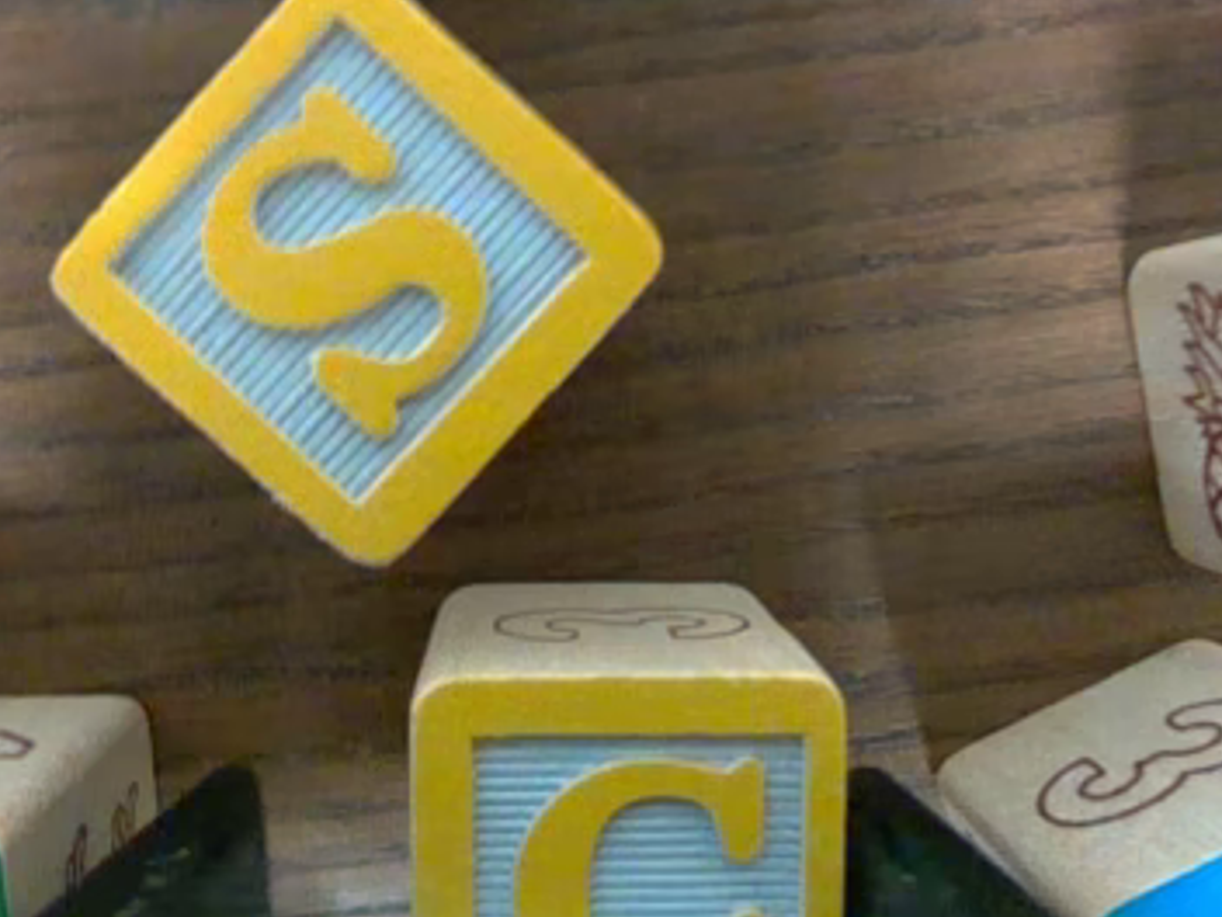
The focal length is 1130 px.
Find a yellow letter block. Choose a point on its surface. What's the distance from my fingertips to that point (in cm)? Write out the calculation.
Where the fingertips would meet: pixel (525, 834), depth ≈ 9.5 cm
Yellow letter block: pixel (623, 706), depth ≈ 7.5 cm
Ahead = object depth - fingertip depth = 7.5 - 9.5 = -2.0 cm
Right of the fingertips ≈ 0.7 cm
Down from the fingertips ≈ -1.6 cm
Total distance = √(ahead² + right² + down²) = √((-2.0)² + 0.7² + (-1.6)²) = 2.7 cm
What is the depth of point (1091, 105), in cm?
10.3
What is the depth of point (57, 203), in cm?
10.2
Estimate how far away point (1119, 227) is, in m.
0.104
